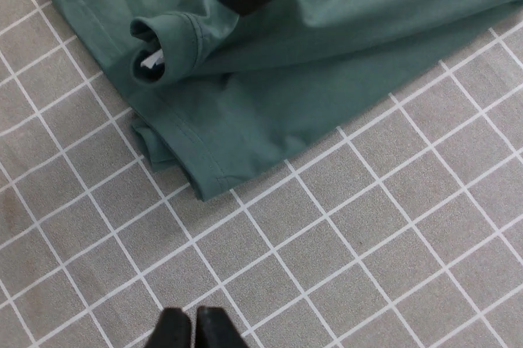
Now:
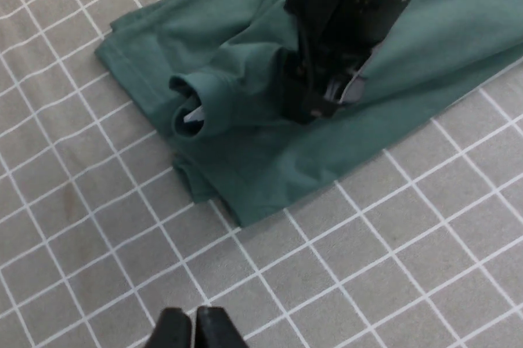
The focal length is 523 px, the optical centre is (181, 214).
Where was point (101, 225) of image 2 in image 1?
[48, 237]
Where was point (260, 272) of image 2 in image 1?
[223, 284]
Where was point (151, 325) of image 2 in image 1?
[110, 347]
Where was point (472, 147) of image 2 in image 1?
[441, 140]
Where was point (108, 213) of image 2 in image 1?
[56, 222]
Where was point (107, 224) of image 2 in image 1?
[55, 235]
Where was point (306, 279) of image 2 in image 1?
[271, 290]
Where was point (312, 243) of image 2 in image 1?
[276, 250]
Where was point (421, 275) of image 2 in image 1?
[388, 282]
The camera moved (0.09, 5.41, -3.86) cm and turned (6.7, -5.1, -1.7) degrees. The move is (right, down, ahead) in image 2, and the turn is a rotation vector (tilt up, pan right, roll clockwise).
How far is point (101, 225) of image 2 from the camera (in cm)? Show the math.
Match in image 1: (48, 237)
Lens distortion: small
With the camera's turn undone = (48, 237) rotated by (-6.7, 5.1, 1.7) degrees = (94, 295)
Parallax in y = 295 - 225 = 70 px
Pixels from centre = 295 - 214 = 81 px
Depth = (focal length * move down - pixels from centre * move ahead) / parallax = (523 * 5.41 - 81 * (-3.86)) / 70 = (2829.43 - (-312.66)) / 70 = 3142.09 / 70 = 44.9 cm
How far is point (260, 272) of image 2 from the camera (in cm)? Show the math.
Match in image 1: (223, 284)
Lens distortion: small
With the camera's turn undone = (223, 284) rotated by (-6.7, 5.1, 1.7) degrees = (269, 351)
Parallax in y = 351 - 272 = 79 px
Pixels from centre = 351 - 214 = 137 px
Depth = (focal length * move down - pixels from centre * move ahead) / parallax = (523 * 5.41 - 137 * (-3.86)) / 79 = (2829.43 - (-528.82)) / 79 = 3358.25 / 79 = 42.5 cm
